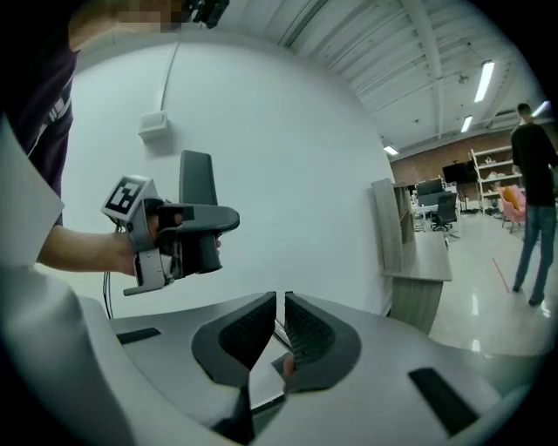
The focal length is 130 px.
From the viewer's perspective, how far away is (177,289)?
0.921ft

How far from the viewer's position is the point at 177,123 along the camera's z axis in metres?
0.305

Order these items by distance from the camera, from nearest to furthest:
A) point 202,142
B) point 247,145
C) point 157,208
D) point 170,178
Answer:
point 157,208
point 170,178
point 202,142
point 247,145

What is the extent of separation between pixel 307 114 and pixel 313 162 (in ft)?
1.073

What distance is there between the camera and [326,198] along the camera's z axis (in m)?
0.587

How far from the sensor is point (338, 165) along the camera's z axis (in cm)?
66.8

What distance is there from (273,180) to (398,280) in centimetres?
116.8

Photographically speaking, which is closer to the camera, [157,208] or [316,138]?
[157,208]

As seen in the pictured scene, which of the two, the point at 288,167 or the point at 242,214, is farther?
the point at 288,167

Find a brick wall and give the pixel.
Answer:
(435, 158)

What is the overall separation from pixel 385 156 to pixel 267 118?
152.7cm

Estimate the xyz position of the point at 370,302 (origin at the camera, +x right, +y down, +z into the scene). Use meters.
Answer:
(0.632, 0.551, 0.733)

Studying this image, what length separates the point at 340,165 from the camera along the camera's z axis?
0.677 meters

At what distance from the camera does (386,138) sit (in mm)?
2904

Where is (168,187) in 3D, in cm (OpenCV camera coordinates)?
(-31.0, -10.2, 29.6)

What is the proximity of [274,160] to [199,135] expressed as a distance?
27.8 cm

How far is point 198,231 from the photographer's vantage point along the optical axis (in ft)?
0.493

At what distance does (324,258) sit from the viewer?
21.43 inches
